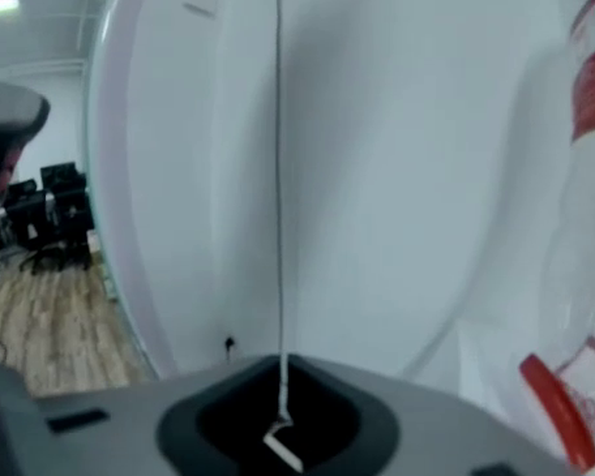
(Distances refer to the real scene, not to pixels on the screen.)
[request] Give an estimate of the distance between the spot at pixel column 219, row 282 and the spot at pixel column 351, row 348.
[reply] 45.8 cm.
[request] ok so the spot at pixel column 338, row 247 and the spot at pixel column 219, row 282, which one is further away from the camera in this shot
[reply] The spot at pixel column 219, row 282.
[request] Looking at this photo, is the spot at pixel column 418, row 208 or the spot at pixel column 351, row 348 farther from where the picture was taken?
[reply] The spot at pixel column 351, row 348.
[request] In this photo, does the spot at pixel column 393, row 363 lie less than 10 cm from the point the shot was taken from?
[reply] Nope.
[request] Is the spot at pixel column 402, row 278 nearer to the point the photo was taken from than the spot at pixel column 141, row 166?
[reply] Yep.
[request] For the log: distance between the spot at pixel column 338, row 247 and the spot at pixel column 402, row 278?
[reply] 12.1 cm.
[request] So how far is the spot at pixel column 418, row 208 from the spot at pixel column 141, row 166?
[reply] 58.9 cm.
